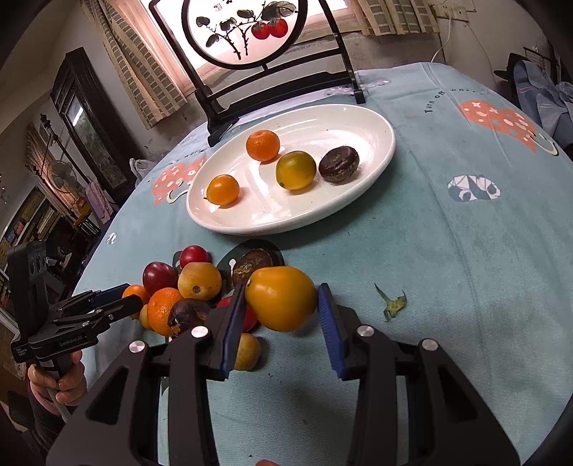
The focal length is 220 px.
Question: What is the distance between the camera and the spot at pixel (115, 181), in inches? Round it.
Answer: Around 54 in

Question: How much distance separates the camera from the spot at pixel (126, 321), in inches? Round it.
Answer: Around 8 in

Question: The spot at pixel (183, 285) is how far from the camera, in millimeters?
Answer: Around 165 mm

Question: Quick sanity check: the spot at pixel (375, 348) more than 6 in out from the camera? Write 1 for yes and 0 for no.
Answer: 0

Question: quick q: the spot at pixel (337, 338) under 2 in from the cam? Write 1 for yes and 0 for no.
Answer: 0

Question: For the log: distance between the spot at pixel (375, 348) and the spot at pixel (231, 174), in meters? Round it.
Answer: Around 0.29 m

